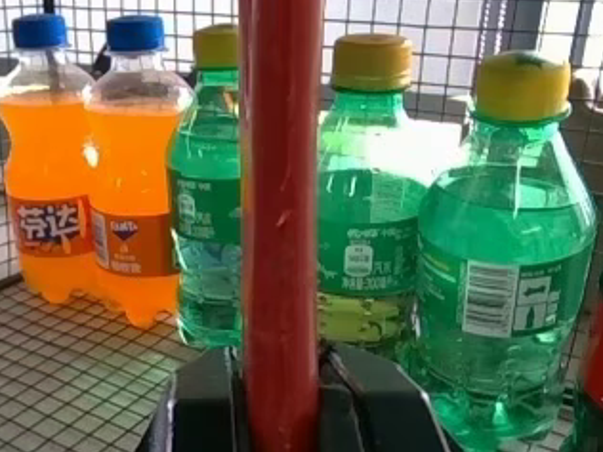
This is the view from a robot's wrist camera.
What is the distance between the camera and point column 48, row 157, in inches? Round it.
16
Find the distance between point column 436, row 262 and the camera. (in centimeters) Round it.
30
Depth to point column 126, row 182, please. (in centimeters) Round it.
38
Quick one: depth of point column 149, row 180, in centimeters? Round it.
38
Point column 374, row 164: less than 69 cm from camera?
Yes.
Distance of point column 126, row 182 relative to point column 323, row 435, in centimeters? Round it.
33
